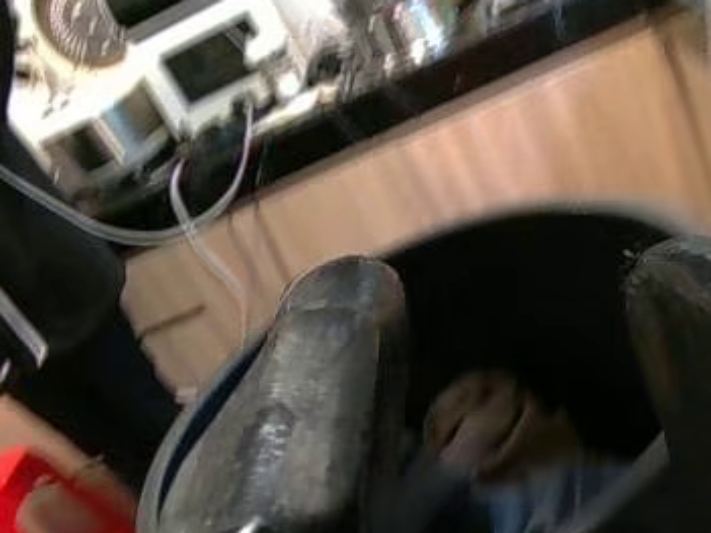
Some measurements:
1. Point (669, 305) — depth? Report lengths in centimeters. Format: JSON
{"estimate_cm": 8.2}
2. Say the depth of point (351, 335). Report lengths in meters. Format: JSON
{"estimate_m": 0.071}
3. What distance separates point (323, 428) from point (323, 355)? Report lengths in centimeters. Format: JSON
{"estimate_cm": 0.8}
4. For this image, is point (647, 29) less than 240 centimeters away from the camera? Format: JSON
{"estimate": true}
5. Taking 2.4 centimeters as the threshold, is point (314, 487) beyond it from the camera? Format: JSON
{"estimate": true}
